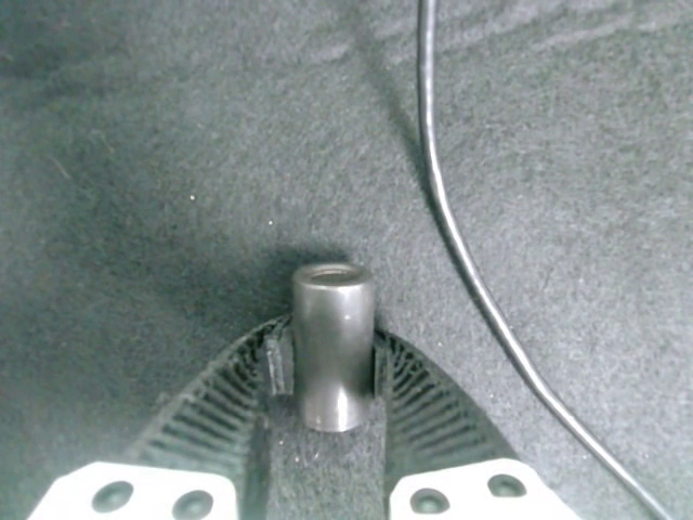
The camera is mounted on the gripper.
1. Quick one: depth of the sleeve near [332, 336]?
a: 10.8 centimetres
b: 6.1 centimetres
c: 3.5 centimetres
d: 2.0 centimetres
a: 10.8 centimetres
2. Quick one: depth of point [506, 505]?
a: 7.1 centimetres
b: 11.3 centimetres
a: 7.1 centimetres
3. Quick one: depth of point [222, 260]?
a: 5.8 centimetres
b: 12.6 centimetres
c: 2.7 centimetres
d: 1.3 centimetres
b: 12.6 centimetres
